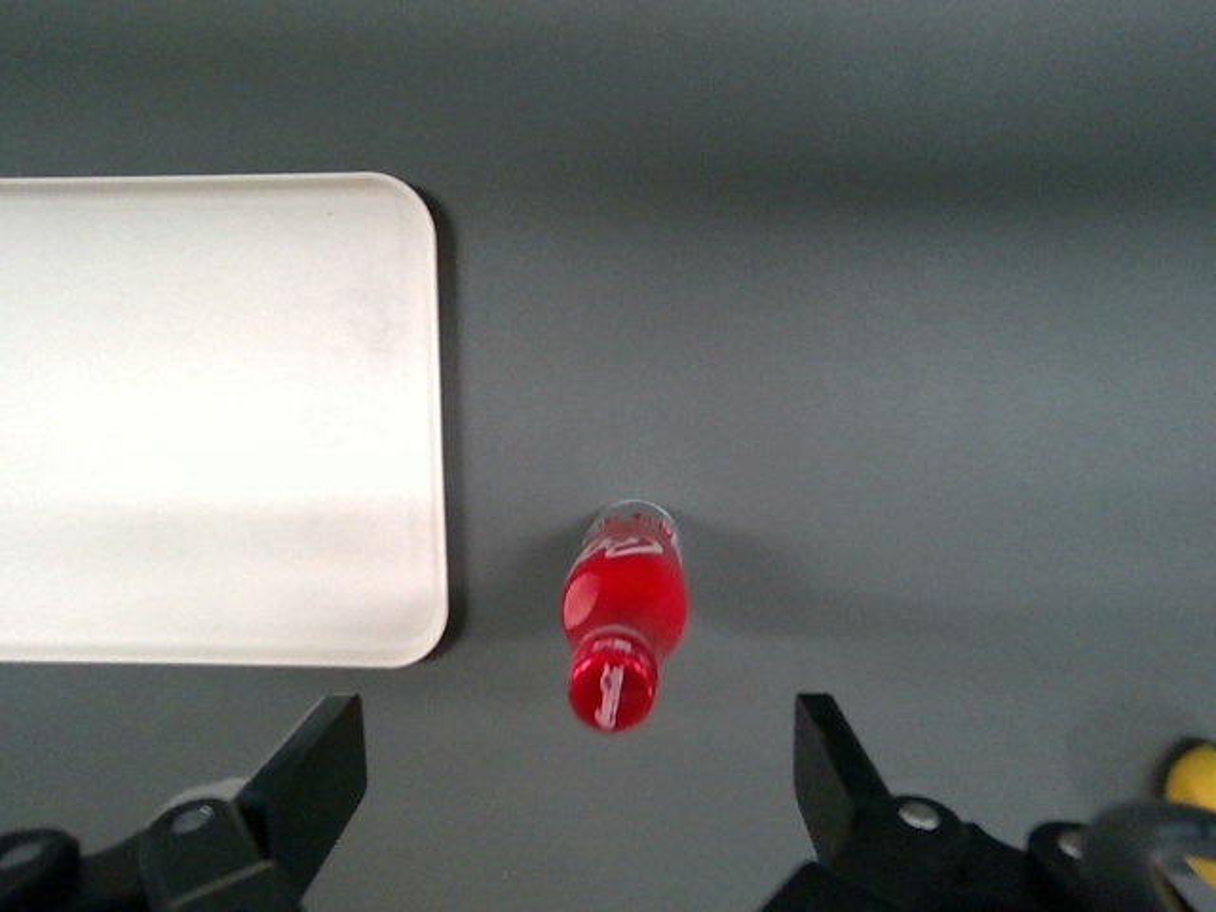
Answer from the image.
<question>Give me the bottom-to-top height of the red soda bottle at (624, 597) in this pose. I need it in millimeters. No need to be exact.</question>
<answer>181 mm.</answer>
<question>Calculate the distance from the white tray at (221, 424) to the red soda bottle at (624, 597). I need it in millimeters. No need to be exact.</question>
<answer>270 mm.</answer>
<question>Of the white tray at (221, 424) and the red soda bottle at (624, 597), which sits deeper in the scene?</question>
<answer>The white tray.</answer>
